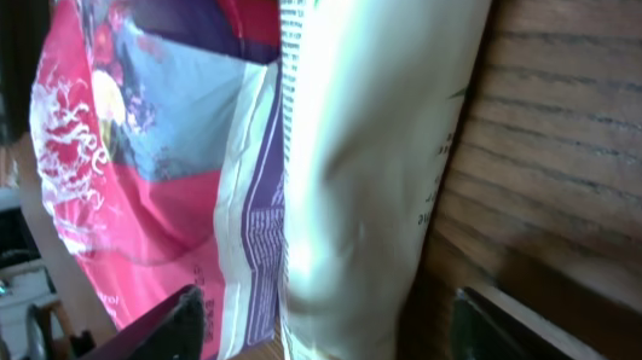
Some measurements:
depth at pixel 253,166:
10.7cm.
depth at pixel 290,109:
7.5cm.
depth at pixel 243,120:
9.8cm.
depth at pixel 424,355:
12.4cm.
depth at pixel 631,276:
8.2cm.
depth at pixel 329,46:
6.7cm.
